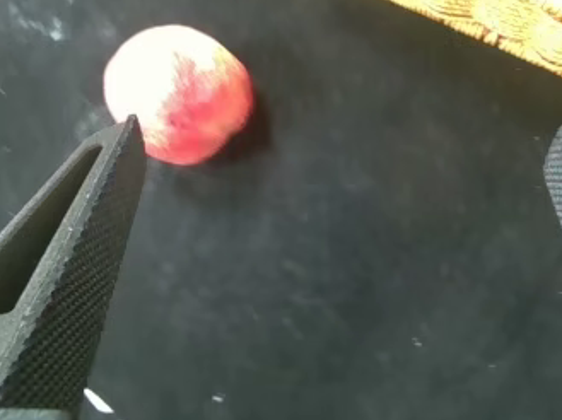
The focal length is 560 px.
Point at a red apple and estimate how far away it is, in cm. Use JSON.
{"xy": [176, 81], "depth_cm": 25.5}
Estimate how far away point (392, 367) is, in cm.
25.6
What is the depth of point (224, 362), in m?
0.28
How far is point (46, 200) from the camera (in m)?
0.10
